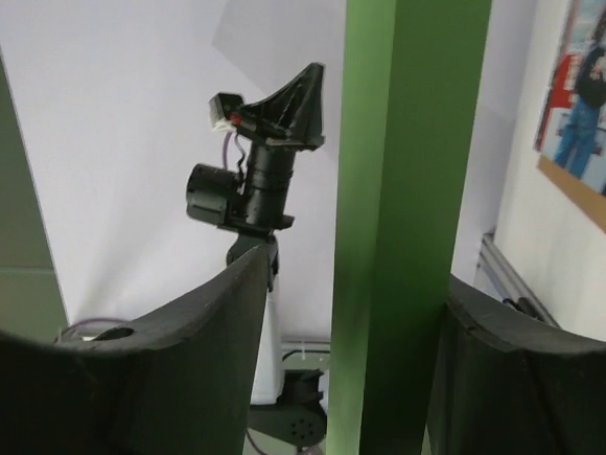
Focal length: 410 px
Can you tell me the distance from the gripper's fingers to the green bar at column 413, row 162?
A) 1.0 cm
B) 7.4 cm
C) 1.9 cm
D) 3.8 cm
B)
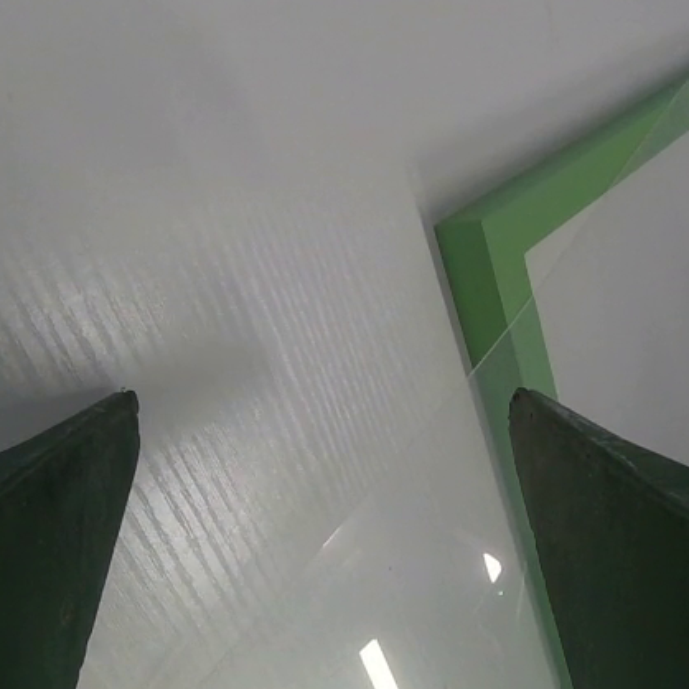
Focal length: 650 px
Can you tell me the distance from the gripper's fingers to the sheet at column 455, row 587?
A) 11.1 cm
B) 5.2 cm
A)
